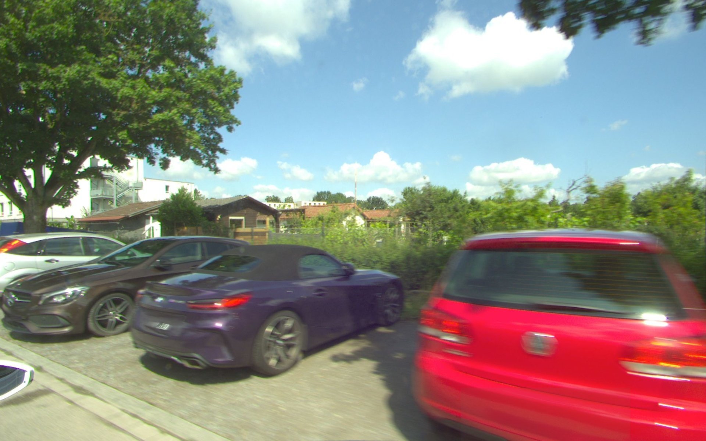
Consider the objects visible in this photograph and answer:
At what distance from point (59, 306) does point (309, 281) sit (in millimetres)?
3501

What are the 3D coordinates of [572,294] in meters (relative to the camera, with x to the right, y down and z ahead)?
(2.37, 0.70, 3.90)

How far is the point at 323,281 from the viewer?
177 inches

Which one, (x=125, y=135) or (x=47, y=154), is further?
(x=47, y=154)

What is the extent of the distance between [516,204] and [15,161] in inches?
540

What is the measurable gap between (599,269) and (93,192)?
59788mm

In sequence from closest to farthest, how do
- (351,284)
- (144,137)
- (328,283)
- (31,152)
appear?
(328,283) → (351,284) → (31,152) → (144,137)

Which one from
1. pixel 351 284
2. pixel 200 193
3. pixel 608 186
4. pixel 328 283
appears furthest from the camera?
pixel 200 193

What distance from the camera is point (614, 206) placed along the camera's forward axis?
31.0 feet

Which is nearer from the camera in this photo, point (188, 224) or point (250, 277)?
point (250, 277)

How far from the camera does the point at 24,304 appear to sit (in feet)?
16.0

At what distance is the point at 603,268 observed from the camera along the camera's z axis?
2.45m

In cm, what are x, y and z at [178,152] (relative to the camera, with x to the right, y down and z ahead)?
(-497, -205, 1026)

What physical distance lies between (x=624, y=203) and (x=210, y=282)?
33.1 feet

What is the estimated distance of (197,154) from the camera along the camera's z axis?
11.5 m

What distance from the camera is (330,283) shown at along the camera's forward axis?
4.57m

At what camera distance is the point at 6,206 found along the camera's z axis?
50.3 metres

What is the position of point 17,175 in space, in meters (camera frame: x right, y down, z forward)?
(-9.53, -1.40, 10.26)

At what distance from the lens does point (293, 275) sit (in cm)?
430

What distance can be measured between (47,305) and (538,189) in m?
11.2

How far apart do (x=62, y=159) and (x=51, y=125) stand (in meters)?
0.95

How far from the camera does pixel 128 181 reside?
53.5 metres

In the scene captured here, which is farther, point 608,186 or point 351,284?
point 608,186
